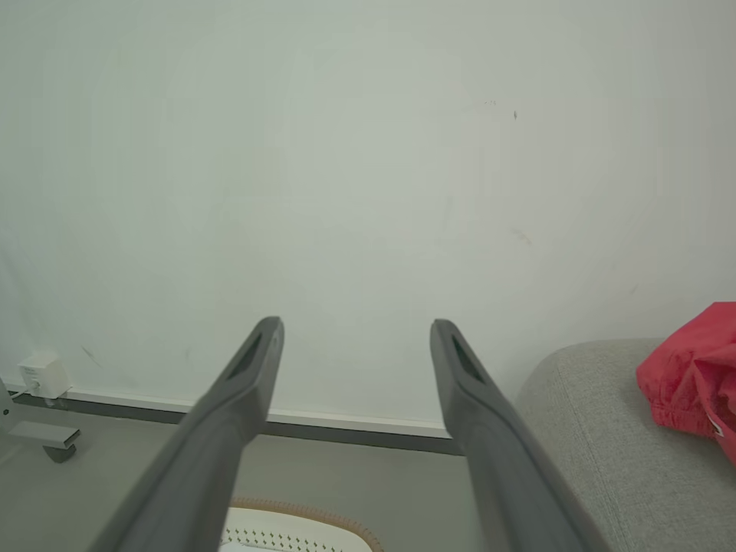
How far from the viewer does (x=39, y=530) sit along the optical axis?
0.583 meters

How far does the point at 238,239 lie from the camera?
639 mm

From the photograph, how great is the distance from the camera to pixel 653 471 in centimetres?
26.4

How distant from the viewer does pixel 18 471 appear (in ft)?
2.336

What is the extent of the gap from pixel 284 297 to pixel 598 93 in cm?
54.1

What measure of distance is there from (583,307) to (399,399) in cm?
34.8

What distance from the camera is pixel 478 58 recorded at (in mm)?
484

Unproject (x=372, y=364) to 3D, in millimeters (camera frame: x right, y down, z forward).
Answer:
(7, 163, 673)

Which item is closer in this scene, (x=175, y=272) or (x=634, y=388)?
(x=634, y=388)

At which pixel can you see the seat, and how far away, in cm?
[600, 429], 32.0 cm

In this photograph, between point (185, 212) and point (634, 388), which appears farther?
point (185, 212)

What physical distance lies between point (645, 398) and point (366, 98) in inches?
18.81

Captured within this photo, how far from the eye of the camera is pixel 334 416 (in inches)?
28.68

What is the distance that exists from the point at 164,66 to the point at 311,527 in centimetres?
69.2

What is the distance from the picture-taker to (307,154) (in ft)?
1.864

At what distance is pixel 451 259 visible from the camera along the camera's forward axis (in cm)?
57.7

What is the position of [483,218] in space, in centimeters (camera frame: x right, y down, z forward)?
(16.4, -8.2, 54.8)

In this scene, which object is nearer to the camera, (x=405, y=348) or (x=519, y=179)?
(x=519, y=179)
